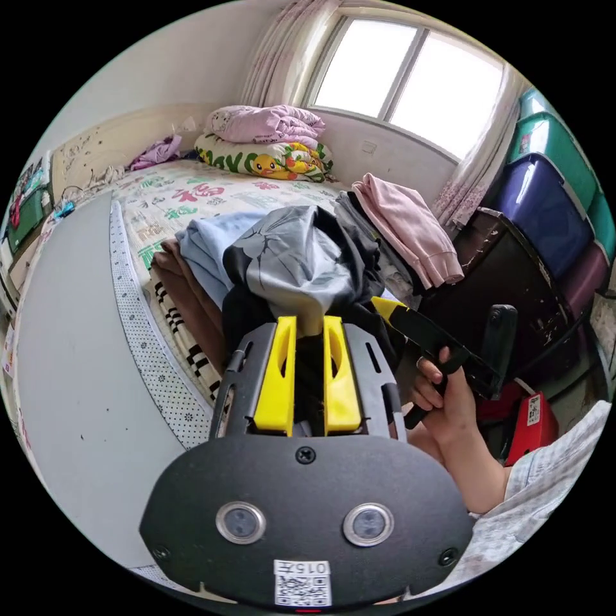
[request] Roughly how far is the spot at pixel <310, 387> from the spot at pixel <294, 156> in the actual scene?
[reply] Looks like 49.7 in.
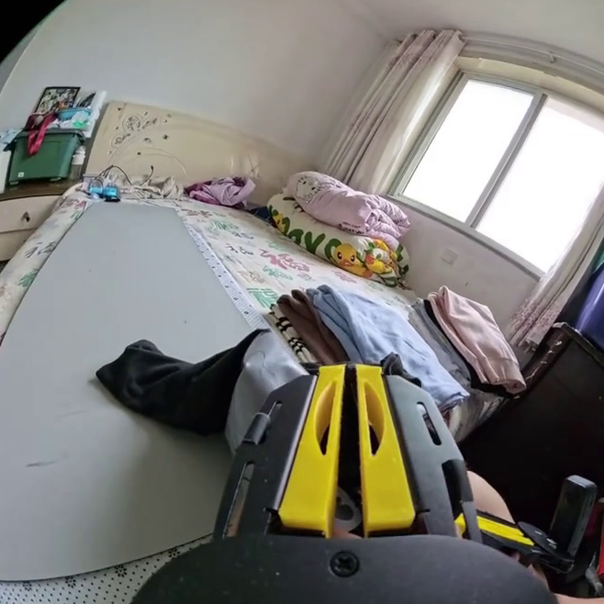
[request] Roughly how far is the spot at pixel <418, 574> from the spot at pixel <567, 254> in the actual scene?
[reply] Looks like 70.1 in.
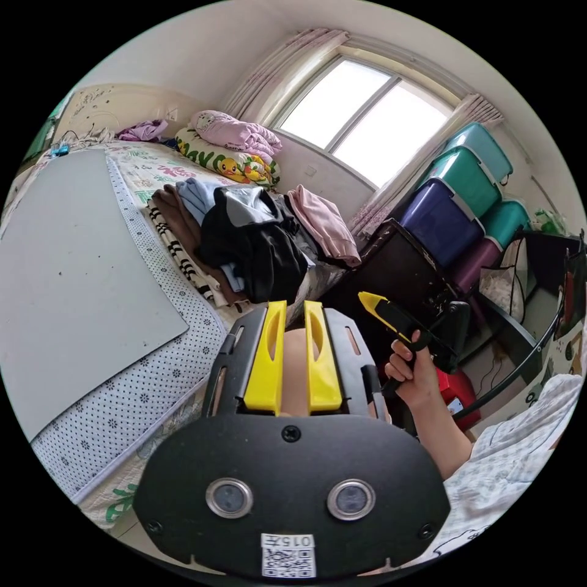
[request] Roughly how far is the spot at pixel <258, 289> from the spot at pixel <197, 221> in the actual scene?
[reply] Looks like 9.8 in.
